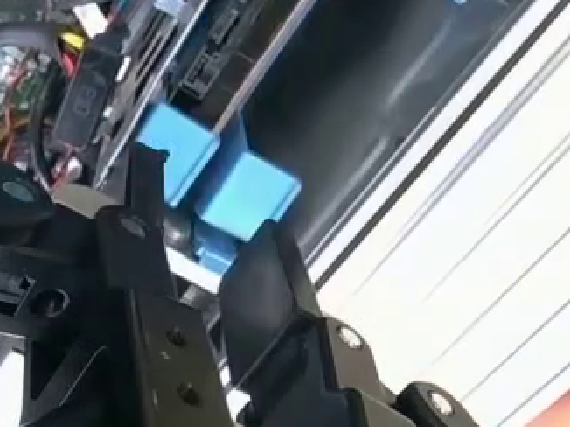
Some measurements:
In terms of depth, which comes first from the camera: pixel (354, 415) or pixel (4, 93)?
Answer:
Pixel (354, 415)
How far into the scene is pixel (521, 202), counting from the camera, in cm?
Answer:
40.7 centimeters
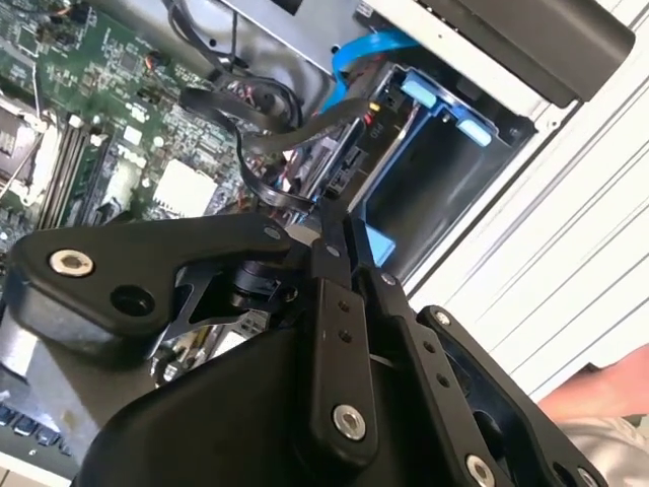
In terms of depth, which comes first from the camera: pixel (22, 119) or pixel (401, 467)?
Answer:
Pixel (401, 467)
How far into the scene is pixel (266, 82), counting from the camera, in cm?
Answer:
30.6 centimeters
